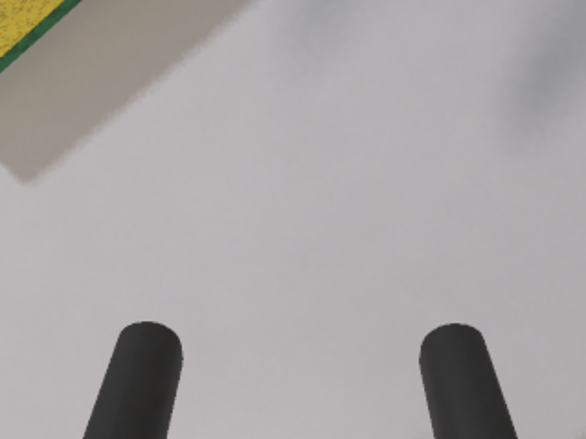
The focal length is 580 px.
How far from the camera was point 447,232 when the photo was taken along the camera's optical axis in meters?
0.164

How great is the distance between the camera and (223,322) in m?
0.185

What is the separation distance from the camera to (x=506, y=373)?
168 millimetres

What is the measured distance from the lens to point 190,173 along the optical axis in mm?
179

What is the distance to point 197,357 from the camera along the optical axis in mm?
189

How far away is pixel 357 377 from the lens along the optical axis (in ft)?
0.585

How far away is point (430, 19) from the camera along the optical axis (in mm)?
155

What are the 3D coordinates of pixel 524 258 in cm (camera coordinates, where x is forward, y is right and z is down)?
(16.1, 6.3, 1.0)

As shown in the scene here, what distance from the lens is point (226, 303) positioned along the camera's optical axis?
184 mm

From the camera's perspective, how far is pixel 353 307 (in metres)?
0.175
